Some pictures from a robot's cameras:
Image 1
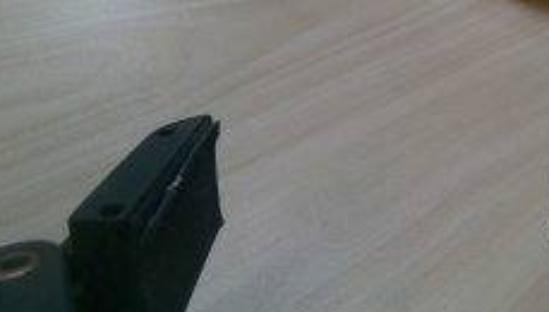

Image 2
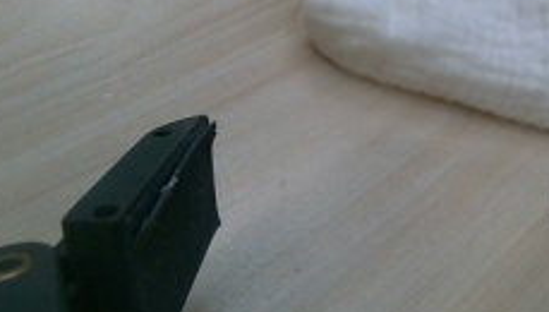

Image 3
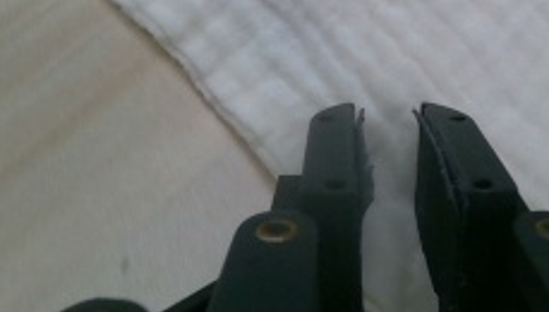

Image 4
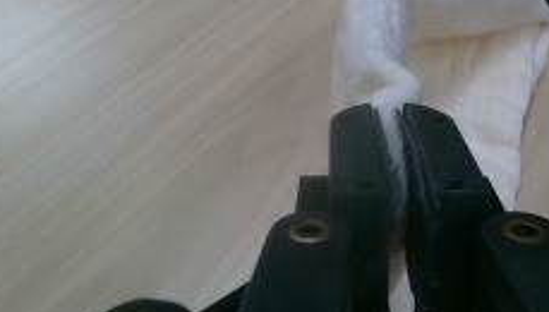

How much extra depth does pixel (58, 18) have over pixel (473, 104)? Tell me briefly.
Pixel (58, 18) is farther by 42 mm.
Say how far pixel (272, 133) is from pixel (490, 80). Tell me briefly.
They're about 107 mm apart.
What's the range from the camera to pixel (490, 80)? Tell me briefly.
It's about 235 mm away.
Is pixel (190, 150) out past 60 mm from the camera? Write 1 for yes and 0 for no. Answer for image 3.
1
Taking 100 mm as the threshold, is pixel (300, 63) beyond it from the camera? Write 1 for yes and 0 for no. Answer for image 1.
1
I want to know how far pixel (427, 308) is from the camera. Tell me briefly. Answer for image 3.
Its depth is about 87 mm.
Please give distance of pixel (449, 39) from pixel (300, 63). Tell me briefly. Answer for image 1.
roughly 78 mm
